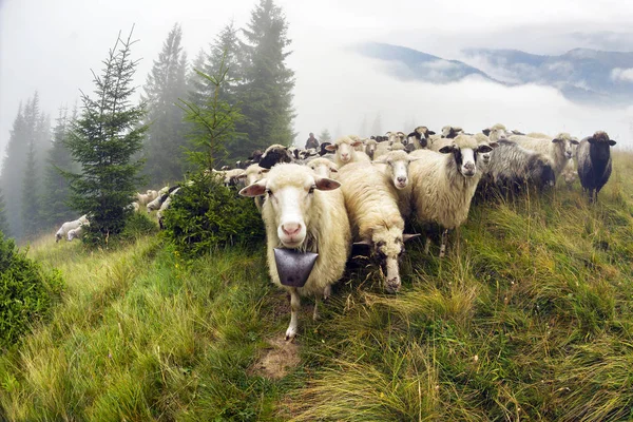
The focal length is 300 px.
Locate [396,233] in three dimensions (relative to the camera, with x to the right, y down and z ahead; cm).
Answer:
(103, 29, 381)

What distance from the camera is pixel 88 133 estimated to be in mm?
10234

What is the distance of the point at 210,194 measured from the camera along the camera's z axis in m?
5.63

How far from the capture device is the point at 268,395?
275cm

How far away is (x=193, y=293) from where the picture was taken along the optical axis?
4.20 m

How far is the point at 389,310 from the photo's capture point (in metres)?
3.28

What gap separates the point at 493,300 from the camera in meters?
3.24

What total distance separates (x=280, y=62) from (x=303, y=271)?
18.4 meters

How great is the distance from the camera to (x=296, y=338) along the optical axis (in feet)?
11.7

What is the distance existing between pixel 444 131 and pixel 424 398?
1019 centimetres

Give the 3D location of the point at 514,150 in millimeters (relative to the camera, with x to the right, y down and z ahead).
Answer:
(4509, -1383, 6742)

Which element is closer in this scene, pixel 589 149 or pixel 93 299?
pixel 93 299

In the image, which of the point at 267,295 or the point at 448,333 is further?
the point at 267,295

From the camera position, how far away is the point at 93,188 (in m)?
9.91

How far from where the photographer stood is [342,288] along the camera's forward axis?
4215 mm

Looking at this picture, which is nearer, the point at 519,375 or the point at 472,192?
the point at 519,375

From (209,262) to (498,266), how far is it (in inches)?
170

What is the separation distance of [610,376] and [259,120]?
17.2 metres

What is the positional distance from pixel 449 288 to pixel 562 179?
609 centimetres

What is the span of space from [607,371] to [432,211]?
9.88 feet

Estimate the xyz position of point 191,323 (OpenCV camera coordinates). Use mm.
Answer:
(-1507, 1355, 3566)

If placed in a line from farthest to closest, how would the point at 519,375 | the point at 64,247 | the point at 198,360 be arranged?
the point at 64,247
the point at 198,360
the point at 519,375

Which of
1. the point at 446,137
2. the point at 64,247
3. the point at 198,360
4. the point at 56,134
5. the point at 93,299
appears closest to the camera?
the point at 198,360
